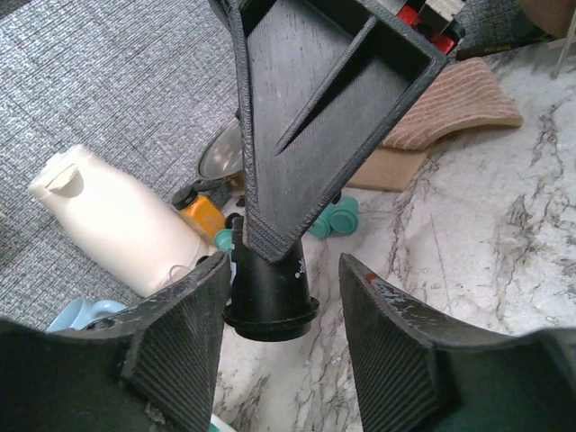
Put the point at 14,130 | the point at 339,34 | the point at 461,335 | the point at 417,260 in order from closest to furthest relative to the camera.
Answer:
the point at 461,335 < the point at 339,34 < the point at 417,260 < the point at 14,130

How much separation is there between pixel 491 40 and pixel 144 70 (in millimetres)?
607

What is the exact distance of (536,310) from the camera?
0.265 meters

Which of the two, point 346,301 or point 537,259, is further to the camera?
point 537,259

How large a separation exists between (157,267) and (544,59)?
0.602 meters

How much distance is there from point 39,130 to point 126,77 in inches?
6.64

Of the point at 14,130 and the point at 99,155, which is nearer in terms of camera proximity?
the point at 14,130

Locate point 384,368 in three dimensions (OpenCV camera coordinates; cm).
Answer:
(2.2, 3.5, 8.0)

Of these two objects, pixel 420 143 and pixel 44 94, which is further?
pixel 44 94

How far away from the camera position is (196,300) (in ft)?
0.318

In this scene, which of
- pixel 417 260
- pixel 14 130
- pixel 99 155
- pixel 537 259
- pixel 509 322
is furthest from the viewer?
pixel 99 155

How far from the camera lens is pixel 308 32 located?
0.372ft

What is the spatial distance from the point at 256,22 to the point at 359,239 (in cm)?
33.3

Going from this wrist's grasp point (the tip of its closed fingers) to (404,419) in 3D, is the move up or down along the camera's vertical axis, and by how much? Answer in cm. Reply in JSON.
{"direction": "down", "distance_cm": 2.4}

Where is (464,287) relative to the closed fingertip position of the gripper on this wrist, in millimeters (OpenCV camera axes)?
(162, 44, 159)

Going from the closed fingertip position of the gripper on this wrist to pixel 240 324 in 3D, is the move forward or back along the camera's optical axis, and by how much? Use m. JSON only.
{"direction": "back", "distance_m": 0.019}

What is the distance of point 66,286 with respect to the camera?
57.7 cm

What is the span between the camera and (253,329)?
0.129m

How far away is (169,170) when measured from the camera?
68.7cm

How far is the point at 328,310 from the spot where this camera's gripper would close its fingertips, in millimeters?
242

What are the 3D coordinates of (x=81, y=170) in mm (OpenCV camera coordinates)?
(-267, -60, 452)

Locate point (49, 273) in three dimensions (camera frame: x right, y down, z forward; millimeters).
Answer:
(-384, 90, 561)

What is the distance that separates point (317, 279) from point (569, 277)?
9.23 inches

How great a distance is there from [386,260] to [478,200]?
0.113 metres

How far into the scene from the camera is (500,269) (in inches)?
11.87

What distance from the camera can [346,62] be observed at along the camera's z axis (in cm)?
11.1

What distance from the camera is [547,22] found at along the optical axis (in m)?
0.418
